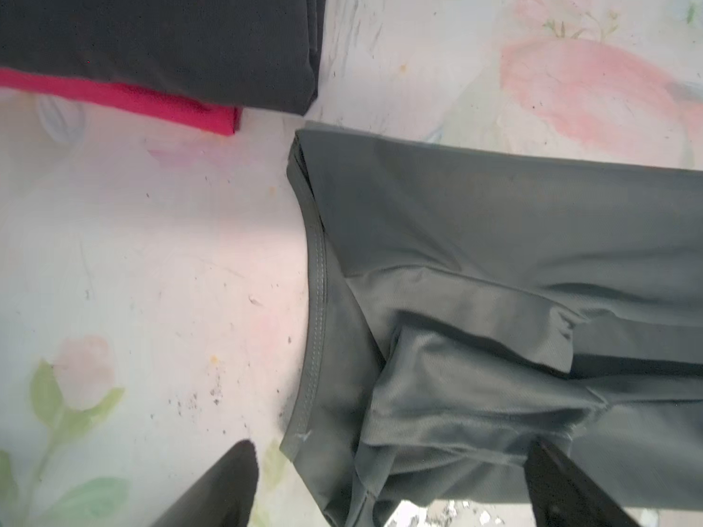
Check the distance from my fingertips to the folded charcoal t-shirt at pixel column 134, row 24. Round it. 24 cm
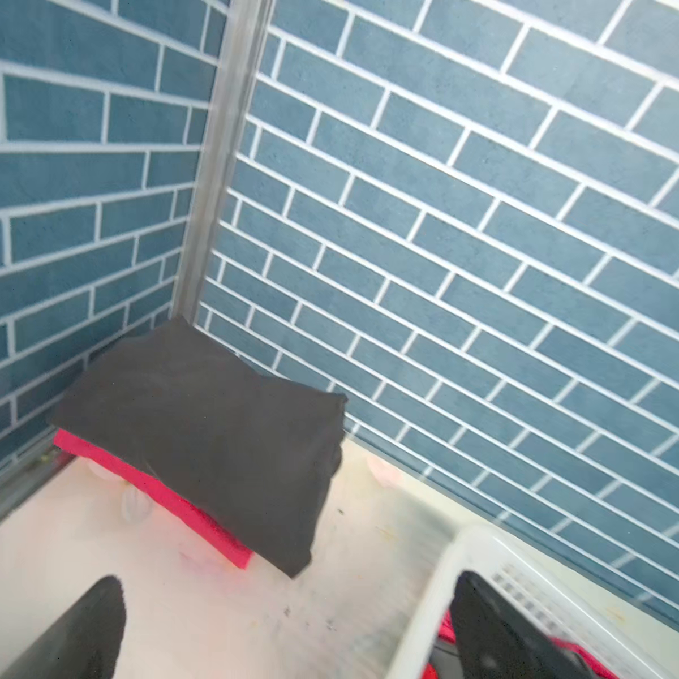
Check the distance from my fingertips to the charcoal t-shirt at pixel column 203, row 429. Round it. 31 cm
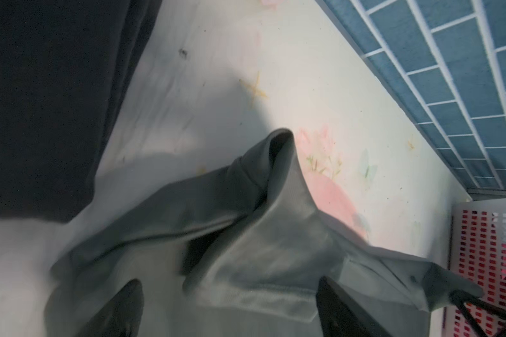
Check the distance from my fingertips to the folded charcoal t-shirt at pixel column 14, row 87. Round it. 11 cm
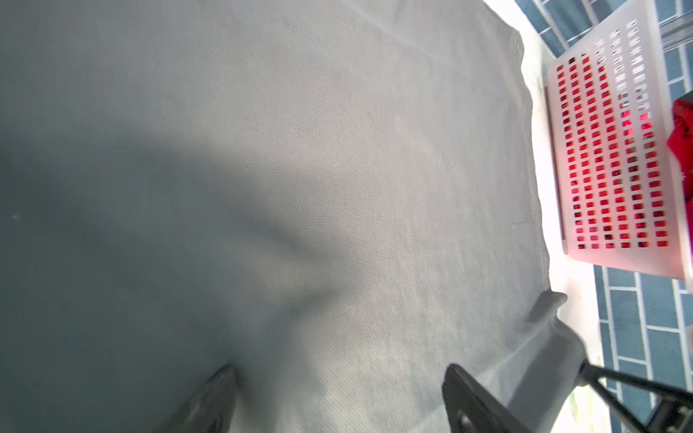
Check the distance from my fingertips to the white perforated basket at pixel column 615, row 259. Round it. 42 cm
